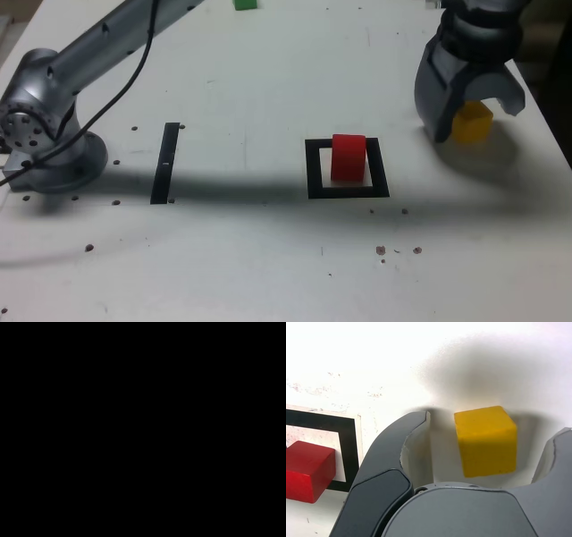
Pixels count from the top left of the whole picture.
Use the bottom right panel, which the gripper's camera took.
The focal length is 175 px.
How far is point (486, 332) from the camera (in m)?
0.124
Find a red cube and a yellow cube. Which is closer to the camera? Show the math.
Red cube: pixel (308, 470), depth ≈ 15.7 cm
Yellow cube: pixel (485, 439), depth ≈ 12.1 cm
Comparison: 12.1 < 15.7
Closer: yellow cube
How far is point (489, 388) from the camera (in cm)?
14.3
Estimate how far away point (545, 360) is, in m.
0.130
